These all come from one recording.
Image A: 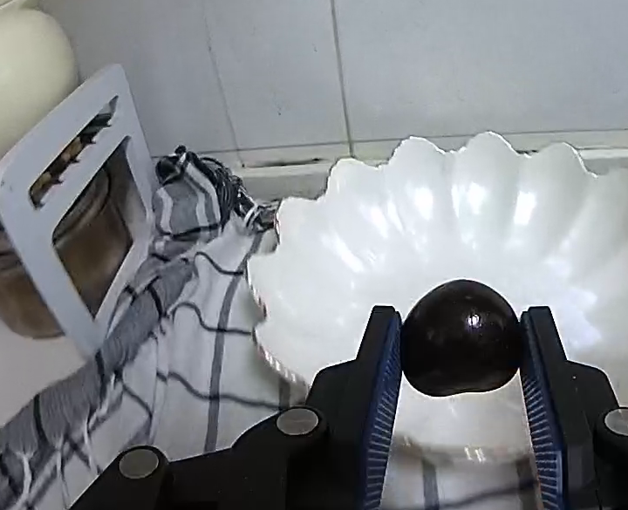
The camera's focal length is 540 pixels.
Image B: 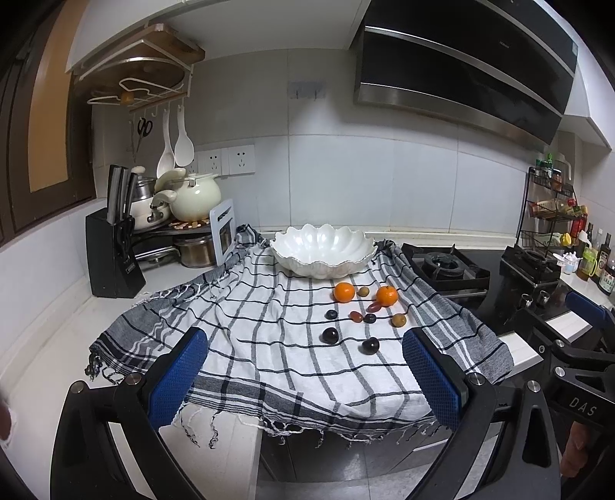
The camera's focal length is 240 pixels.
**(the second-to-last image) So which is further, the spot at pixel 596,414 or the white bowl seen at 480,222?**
the white bowl seen at 480,222

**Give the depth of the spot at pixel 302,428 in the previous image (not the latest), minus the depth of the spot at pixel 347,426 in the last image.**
-19.5 centimeters

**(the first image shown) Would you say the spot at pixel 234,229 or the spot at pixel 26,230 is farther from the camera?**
the spot at pixel 234,229

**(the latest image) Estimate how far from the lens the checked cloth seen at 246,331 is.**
41.0 centimeters

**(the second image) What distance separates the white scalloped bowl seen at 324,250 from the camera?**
71.7 centimeters

